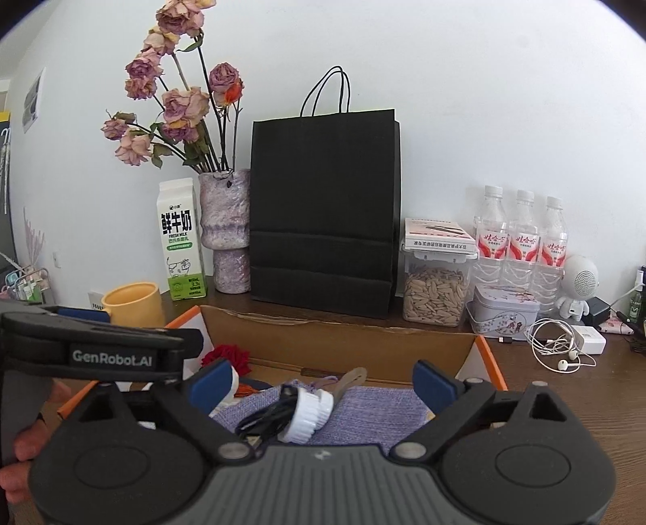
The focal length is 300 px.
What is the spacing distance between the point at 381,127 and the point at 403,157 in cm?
12.4

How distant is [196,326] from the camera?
33.6cm

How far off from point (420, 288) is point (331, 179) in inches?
8.46

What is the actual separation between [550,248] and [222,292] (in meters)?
0.62

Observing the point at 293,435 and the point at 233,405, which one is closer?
the point at 293,435

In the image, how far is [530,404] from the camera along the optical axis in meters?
0.07

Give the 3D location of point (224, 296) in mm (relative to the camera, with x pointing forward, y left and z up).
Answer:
(566, 194, -10)

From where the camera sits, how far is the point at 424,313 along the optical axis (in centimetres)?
45.0

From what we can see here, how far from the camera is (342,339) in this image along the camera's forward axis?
1.029ft

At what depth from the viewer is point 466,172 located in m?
0.46

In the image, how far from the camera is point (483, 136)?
1.393ft

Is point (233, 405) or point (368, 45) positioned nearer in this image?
point (233, 405)

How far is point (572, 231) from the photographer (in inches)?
16.19

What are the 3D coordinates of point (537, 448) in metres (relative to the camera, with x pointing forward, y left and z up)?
(0.046, -0.047, -0.034)

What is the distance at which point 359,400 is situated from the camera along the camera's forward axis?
7.36 inches

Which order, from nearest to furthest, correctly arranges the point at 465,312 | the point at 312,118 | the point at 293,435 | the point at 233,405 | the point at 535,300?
the point at 293,435
the point at 233,405
the point at 535,300
the point at 312,118
the point at 465,312

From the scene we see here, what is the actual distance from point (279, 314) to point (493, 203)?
41.3cm

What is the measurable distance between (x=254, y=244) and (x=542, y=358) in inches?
19.91

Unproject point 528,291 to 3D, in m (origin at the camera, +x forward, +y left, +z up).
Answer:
(0.440, -0.361, 0.000)

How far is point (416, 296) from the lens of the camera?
0.45 m

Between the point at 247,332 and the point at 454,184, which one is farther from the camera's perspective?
the point at 454,184

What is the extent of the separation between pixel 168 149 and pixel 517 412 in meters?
0.62

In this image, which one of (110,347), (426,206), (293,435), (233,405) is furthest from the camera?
(426,206)
